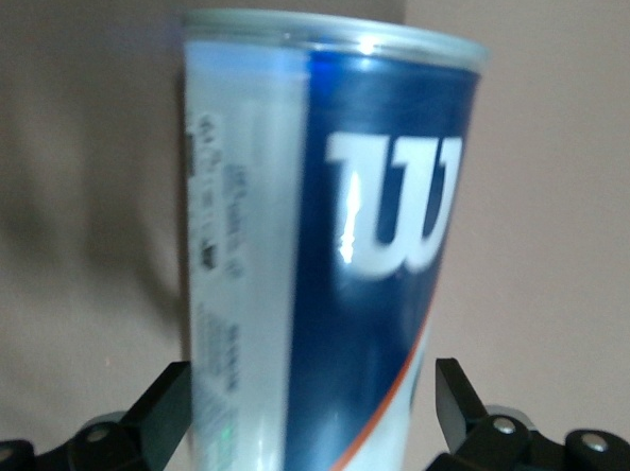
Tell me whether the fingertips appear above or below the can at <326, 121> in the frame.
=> below
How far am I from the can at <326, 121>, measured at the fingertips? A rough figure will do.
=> 11 cm
